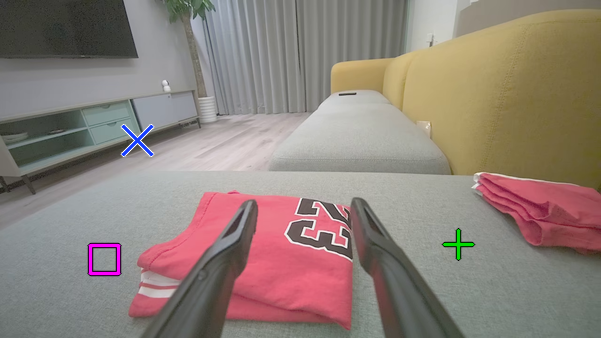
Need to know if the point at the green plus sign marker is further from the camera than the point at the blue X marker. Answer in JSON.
{"estimate": false}
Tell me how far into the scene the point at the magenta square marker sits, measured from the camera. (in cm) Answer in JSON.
{"estimate_cm": 28.5}
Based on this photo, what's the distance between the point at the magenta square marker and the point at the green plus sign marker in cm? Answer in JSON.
{"estimate_cm": 43.0}
